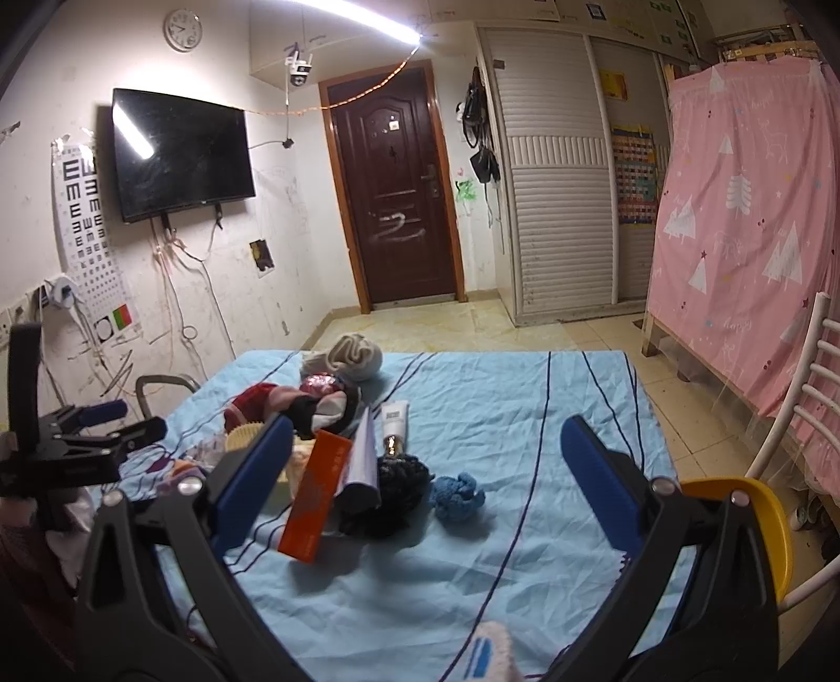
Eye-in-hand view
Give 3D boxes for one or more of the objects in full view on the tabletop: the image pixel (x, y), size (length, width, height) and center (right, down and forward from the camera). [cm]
- blue scrunchie: [458, 500]; [3.6, 2.4, 2.6]; [2.5, 10.9, 20.0] cm

